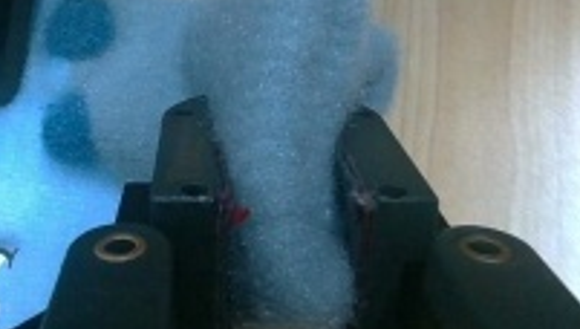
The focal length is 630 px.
Which is closer to where the photo was taken from, pixel <232, 304> or pixel <569, 261>?
A. pixel <569, 261> B. pixel <232, 304>
B.
Which is closer to where the photo was taken from, pixel <102, 287> or pixel <301, 171>?
A. pixel <102, 287> B. pixel <301, 171>
A.
What's the distance from my viewpoint to pixel <7, 111>?
A. 108 mm B. 62 mm C. 35 mm
A.
